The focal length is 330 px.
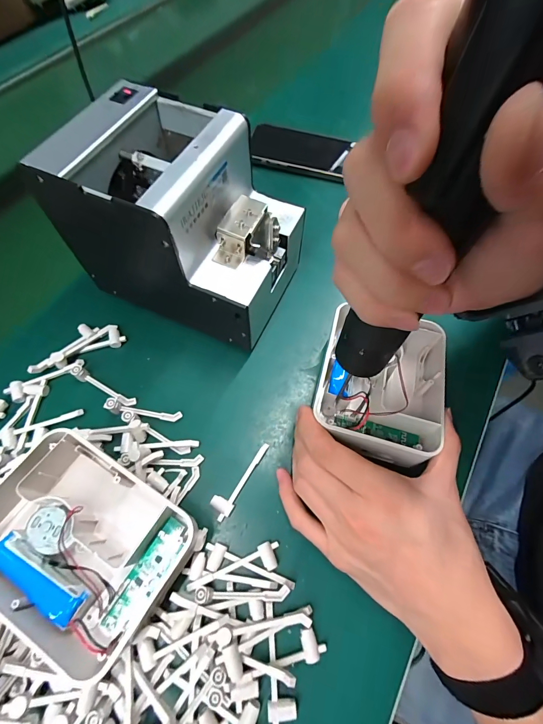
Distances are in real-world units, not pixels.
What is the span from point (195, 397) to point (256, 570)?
151 millimetres

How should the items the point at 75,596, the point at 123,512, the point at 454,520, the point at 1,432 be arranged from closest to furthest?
1. the point at 75,596
2. the point at 454,520
3. the point at 123,512
4. the point at 1,432

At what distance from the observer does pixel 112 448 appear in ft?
0.946

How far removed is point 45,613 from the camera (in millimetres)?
199

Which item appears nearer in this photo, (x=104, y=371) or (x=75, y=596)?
(x=75, y=596)

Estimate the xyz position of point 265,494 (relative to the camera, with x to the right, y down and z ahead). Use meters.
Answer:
(-0.005, 0.111, 0.279)

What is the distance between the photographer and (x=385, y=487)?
8.76 inches

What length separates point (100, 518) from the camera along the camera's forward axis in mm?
248

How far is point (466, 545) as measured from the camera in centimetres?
21.9

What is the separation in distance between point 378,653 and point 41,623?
0.217 m

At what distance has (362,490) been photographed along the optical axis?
22.2 centimetres

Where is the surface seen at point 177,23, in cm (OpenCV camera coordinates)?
(-22.6, -80.9, 79.7)

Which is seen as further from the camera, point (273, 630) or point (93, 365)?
point (93, 365)

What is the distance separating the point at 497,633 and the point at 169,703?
209 millimetres

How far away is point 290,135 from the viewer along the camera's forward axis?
1.547ft

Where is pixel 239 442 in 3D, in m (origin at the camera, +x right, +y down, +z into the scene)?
(-0.028, 0.072, 0.297)

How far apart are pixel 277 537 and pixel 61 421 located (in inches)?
8.27

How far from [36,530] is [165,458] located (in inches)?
3.80

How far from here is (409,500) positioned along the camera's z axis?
0.222 metres

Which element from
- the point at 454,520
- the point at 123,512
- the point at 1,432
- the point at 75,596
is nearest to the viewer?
the point at 75,596

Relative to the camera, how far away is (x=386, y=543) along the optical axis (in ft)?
0.706

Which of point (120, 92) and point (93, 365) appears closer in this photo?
point (120, 92)

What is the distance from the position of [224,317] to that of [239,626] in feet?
0.752
